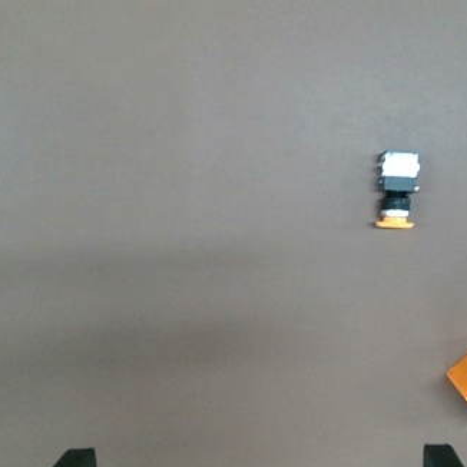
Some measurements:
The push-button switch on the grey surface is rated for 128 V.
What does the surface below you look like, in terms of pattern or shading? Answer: It is a plain grey surface with soft, darker shadow bands across its left side.
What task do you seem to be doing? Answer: You seem to be above a surface with your gripper open, perhaps about to pick up the small push-button switch.
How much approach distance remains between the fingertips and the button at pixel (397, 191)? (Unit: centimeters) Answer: 41.2cm
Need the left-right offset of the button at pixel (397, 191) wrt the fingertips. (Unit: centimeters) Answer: Right: 11.7cm
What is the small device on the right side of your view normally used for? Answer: It looks like a push-button switch, normally pressed by hand to control an electrical circuit.
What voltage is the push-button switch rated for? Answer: 128 V
